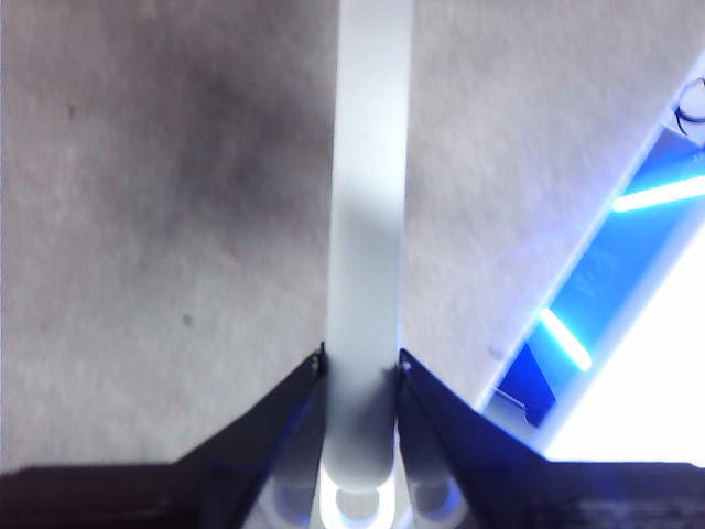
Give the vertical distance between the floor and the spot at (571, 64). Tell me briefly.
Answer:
Its height is 0.0 centimeters.
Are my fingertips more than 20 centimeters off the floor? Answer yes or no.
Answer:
no
